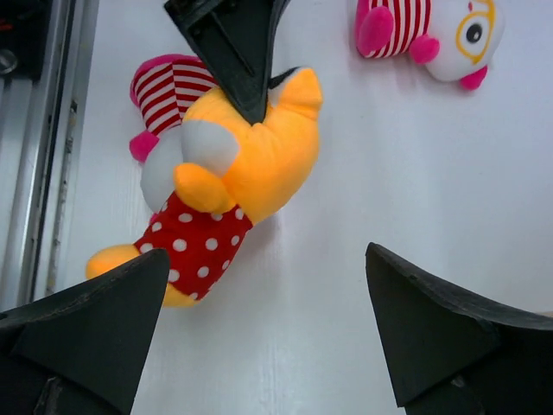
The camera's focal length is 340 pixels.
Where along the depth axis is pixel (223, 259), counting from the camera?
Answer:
Around 24.4 centimeters
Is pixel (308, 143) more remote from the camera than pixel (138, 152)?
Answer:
No
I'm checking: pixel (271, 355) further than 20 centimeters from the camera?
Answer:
Yes
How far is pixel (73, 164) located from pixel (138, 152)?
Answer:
Around 8.8 centimeters
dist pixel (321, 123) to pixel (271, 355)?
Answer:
Around 27.8 centimeters
